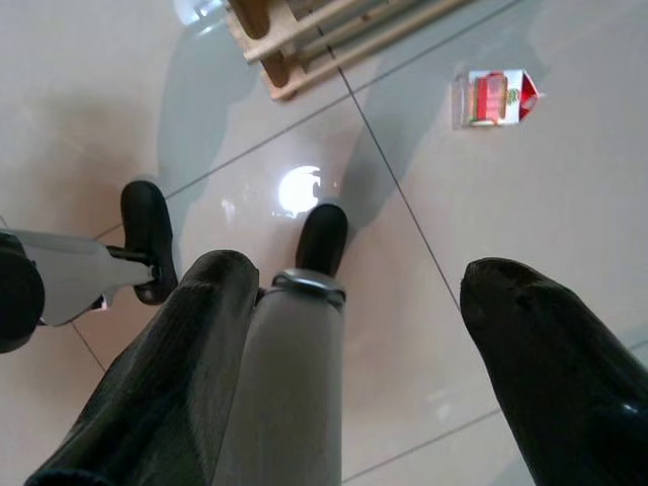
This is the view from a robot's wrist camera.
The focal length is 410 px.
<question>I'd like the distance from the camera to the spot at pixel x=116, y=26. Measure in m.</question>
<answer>Roughly 0.579 m.</answer>
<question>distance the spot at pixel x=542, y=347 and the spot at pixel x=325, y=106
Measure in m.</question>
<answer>Roughly 0.577 m.</answer>
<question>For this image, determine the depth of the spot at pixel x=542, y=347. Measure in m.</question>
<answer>Roughly 0.068 m.</answer>
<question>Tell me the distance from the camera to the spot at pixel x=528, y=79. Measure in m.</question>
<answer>Roughly 0.523 m.</answer>
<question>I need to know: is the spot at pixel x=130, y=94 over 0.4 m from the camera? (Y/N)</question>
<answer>Y.</answer>
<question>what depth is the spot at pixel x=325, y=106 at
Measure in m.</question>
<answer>Roughly 0.598 m.</answer>
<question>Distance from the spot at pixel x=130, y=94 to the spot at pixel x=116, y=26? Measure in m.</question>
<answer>Roughly 0.096 m.</answer>
